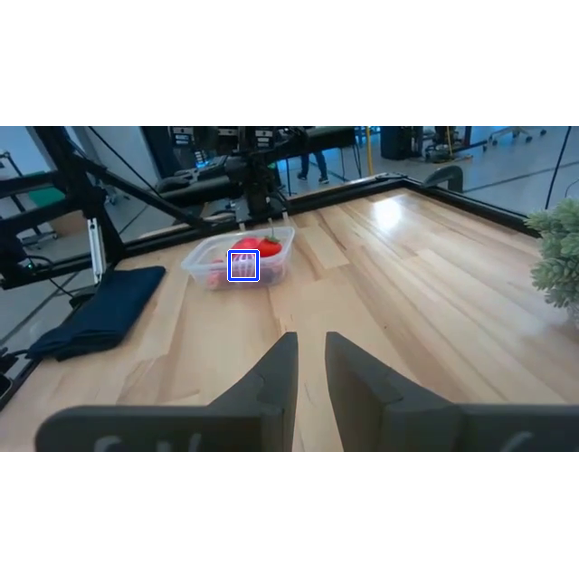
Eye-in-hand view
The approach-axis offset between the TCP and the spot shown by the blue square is 32 centimeters.
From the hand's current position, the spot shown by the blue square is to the left.
